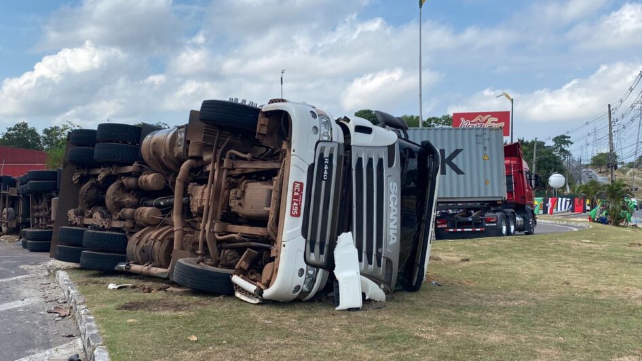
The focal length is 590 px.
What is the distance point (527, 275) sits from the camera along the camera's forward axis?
983cm

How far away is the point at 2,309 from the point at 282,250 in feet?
13.0

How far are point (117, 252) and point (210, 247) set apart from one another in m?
3.05

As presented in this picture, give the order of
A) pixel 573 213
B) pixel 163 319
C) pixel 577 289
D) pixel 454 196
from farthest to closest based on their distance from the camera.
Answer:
pixel 573 213
pixel 454 196
pixel 577 289
pixel 163 319

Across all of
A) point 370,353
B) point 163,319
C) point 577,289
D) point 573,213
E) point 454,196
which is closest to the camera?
point 370,353

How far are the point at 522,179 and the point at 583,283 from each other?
14101mm

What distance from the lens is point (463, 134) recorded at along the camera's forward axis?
2033cm

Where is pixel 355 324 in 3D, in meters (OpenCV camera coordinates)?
(0.33, 1.39, 5.64)

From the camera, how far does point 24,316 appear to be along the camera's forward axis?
6.99 meters

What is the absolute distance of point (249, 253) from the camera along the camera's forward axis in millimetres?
6799

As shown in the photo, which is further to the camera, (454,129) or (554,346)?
(454,129)

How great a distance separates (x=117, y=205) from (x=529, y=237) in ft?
41.0

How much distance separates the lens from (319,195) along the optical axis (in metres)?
6.30

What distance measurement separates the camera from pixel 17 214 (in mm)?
19048

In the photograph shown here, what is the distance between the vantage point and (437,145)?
19956 millimetres

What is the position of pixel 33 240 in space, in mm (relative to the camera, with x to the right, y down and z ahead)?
(-7192, 1502, 14601)

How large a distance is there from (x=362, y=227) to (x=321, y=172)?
2.62 feet

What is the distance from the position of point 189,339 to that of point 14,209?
54.9 feet

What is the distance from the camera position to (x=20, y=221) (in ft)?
59.8

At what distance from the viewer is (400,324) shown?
5.69 metres

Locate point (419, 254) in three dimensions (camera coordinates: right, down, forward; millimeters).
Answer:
(1235, 923, 7394)

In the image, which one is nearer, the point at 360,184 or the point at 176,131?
the point at 360,184
